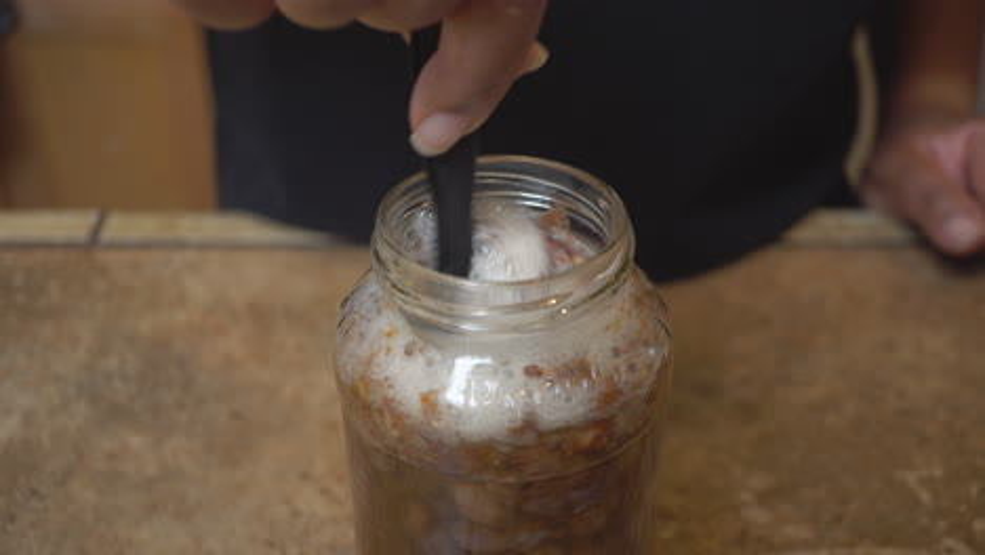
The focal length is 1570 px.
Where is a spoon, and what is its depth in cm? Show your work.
Position in the image: (449, 177)
Edges: (428, 28), (464, 276)
Apparent size = sqrt((464 - 428)^2 + (276 - 28)^2) = 251 px
True size: about 7.5 cm
Depth = focal length * true size / apparent size = 1570 * 7.5 / 251 = 46.9 cm
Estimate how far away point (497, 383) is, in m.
0.463
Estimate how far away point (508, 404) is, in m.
0.461
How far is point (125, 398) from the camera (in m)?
0.616
